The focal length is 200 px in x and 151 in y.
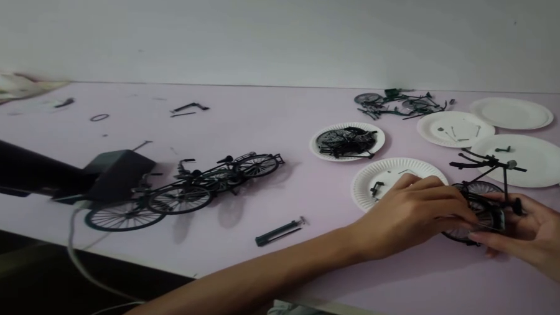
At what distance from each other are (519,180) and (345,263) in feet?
0.97

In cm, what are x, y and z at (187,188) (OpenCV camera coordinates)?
(-12.9, 6.8, 40.5)

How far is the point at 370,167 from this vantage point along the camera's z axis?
312mm

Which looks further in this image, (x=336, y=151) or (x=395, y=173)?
(x=336, y=151)

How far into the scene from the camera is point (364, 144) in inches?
14.27

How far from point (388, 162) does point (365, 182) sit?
0.07m

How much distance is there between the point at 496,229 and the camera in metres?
0.12

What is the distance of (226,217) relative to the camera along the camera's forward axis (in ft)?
1.22

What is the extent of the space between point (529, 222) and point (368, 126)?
0.35 metres

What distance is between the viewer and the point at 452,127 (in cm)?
31.8

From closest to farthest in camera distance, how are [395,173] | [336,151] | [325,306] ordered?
[325,306] → [395,173] → [336,151]

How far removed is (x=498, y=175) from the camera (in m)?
0.20

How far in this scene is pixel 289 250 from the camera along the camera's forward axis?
21.6 centimetres

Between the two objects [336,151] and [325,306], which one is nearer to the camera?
[325,306]

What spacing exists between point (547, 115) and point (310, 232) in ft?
1.81

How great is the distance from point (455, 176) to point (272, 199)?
0.30m

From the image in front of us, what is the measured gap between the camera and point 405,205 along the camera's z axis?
0.14 meters

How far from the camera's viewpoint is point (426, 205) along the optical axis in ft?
0.43

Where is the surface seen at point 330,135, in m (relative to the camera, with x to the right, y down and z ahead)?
(0.095, -0.064, 0.424)

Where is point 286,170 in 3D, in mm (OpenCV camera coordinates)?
(9, 32, 412)

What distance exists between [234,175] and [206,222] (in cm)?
10.2

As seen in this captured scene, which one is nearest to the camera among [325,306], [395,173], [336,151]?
[325,306]
